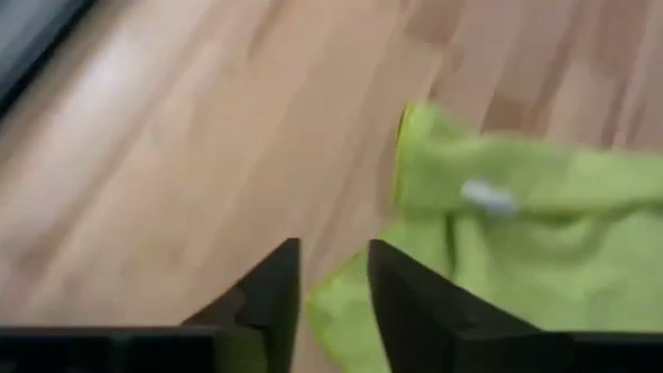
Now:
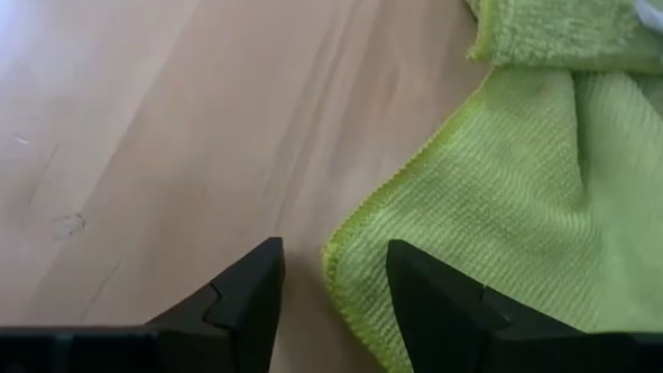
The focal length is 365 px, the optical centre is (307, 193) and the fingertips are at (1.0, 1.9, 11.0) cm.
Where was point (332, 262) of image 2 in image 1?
[309, 305]
